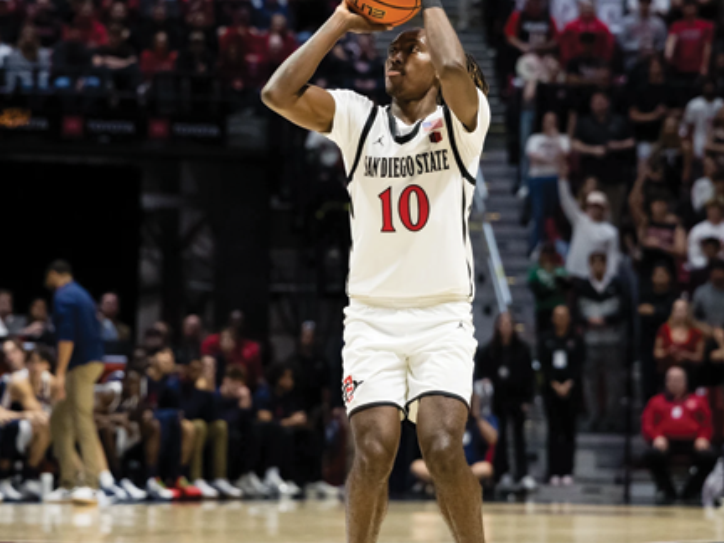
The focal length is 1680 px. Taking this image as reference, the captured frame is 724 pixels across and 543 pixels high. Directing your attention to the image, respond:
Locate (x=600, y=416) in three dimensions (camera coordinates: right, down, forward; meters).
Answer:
(2.57, 1.56, 18.10)

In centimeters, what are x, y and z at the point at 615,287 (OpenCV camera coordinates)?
(270, 17, 1789)

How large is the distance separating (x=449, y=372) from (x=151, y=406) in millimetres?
11764

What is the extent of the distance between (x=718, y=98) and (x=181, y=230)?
709 cm

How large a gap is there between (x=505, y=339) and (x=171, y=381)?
3461 millimetres

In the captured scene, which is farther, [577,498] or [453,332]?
[577,498]

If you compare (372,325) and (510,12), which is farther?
(510,12)

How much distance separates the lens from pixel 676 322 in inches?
676

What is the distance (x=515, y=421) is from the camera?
17.5m

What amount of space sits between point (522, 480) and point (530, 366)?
3.84ft

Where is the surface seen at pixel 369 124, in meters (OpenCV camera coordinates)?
(0.02, -0.48, 5.47)

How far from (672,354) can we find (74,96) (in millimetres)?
7862

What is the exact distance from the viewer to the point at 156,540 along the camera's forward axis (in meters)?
9.86

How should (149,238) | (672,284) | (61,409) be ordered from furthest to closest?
(149,238) > (672,284) > (61,409)

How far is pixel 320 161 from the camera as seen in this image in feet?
66.8

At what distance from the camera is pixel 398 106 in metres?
5.52

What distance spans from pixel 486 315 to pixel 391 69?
570 inches

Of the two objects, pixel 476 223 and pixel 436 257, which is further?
pixel 476 223

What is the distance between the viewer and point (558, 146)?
1921 centimetres

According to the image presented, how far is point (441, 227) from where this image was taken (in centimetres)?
536

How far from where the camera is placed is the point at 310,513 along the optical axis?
13708 mm

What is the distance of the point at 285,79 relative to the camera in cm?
541

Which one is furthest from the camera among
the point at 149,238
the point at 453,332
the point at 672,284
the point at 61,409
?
the point at 149,238
